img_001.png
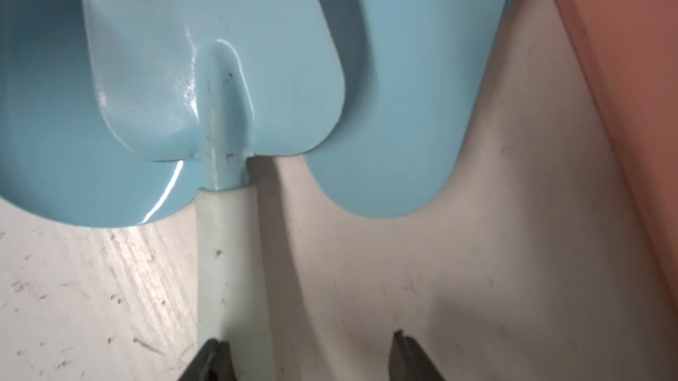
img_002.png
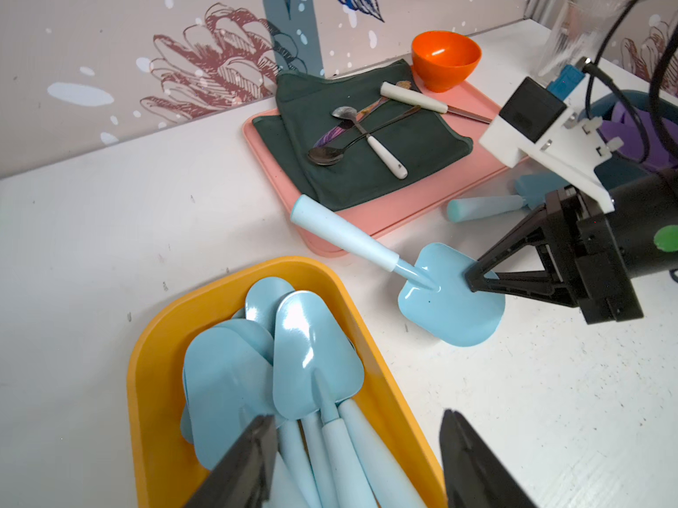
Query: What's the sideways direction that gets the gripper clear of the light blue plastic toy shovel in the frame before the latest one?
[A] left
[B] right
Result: B
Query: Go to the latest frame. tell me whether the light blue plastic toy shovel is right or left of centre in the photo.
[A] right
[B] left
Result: A
